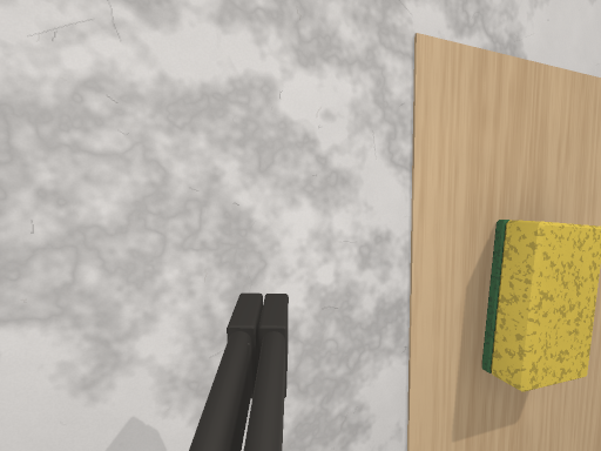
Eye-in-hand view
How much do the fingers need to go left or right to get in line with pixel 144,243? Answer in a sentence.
It comes to 5 centimetres left.

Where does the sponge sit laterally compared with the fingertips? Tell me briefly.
From here, 16 centimetres right.

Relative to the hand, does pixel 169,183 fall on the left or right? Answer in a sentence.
That's left.

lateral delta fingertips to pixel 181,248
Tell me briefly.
Roughly 4 centimetres left for pixel 181,248.

